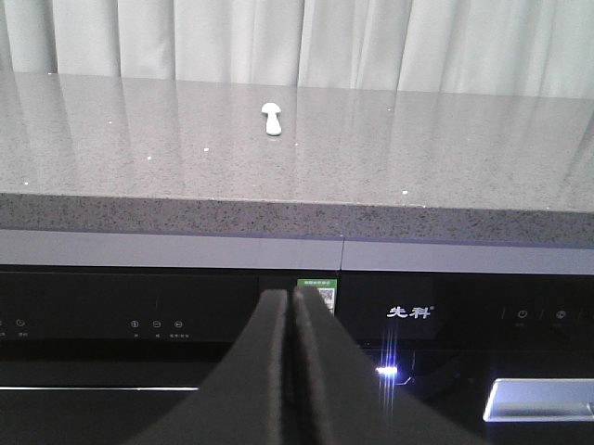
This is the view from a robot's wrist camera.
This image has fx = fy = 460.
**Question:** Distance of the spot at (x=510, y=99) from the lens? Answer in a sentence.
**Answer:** The spot at (x=510, y=99) sits 1015 millimetres from the camera.

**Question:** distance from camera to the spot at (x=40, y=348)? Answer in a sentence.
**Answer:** The camera is separated from the spot at (x=40, y=348) by 543 millimetres.

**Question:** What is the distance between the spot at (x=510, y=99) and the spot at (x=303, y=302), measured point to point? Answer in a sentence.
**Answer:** The real-world distance between the spot at (x=510, y=99) and the spot at (x=303, y=302) is approximately 1055 millimetres.

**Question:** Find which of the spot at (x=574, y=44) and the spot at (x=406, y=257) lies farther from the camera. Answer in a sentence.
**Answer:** For the spot at (x=574, y=44) versus the spot at (x=406, y=257), the deeper object is the spot at (x=574, y=44).

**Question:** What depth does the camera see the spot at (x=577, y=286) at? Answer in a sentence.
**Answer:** The distance between the lens and the spot at (x=577, y=286) is 539 millimetres.

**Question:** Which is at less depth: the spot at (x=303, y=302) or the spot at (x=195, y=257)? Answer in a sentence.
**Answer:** Between the spot at (x=303, y=302) and the spot at (x=195, y=257), the one more in the foreground is the spot at (x=303, y=302).

